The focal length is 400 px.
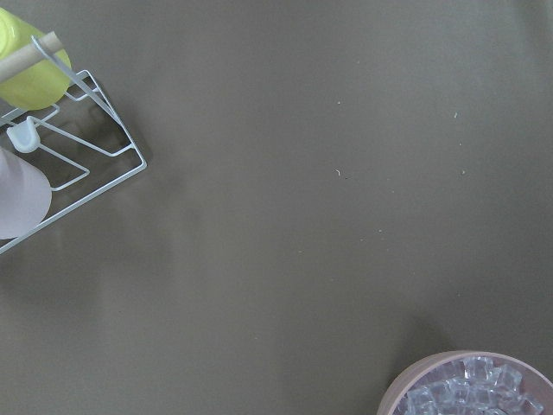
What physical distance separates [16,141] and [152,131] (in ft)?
0.594

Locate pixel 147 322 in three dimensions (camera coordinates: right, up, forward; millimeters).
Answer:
(-145, -126, 449)

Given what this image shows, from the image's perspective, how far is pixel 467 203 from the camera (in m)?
0.489

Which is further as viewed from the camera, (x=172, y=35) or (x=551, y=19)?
(x=551, y=19)

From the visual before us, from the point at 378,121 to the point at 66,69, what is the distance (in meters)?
0.338

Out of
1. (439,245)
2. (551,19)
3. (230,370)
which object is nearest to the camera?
(230,370)

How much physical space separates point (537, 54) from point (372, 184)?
0.918 ft

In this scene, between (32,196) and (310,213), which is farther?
(310,213)

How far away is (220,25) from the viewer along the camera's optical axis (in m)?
0.491

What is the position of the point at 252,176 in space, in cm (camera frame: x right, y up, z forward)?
(-2.9, 3.9, 47.5)

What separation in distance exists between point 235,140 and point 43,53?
0.222 metres

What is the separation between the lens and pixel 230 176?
47.3 centimetres

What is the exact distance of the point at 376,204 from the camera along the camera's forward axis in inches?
18.95

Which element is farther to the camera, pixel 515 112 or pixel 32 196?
pixel 515 112

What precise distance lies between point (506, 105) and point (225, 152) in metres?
0.358

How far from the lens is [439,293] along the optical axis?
0.476m

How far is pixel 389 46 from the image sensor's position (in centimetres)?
50.3

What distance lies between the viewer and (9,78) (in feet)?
0.991

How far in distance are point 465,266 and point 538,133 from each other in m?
0.196

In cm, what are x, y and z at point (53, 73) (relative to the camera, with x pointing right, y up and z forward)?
(-20.1, 12.2, 35.9)

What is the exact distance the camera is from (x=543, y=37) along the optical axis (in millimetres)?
519

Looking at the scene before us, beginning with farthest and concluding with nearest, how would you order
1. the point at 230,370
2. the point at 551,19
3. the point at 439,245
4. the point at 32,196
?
the point at 551,19 > the point at 439,245 > the point at 230,370 > the point at 32,196

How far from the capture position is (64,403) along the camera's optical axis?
0.434 m
